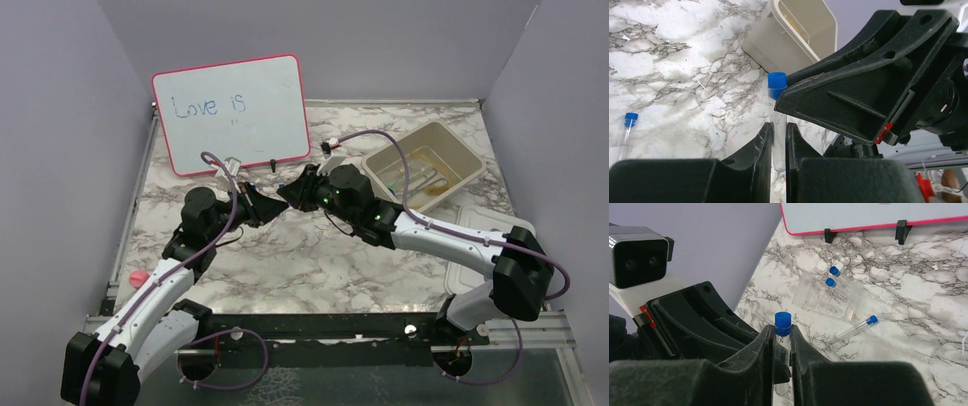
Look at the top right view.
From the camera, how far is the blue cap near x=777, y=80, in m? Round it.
About 0.12 m
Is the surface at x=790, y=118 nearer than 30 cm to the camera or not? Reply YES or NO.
NO
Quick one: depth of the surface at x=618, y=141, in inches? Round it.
About 9 in
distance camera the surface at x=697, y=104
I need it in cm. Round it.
About 31 cm
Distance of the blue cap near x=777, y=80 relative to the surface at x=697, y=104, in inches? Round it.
About 10 in
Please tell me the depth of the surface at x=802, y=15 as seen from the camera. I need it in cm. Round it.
About 60 cm
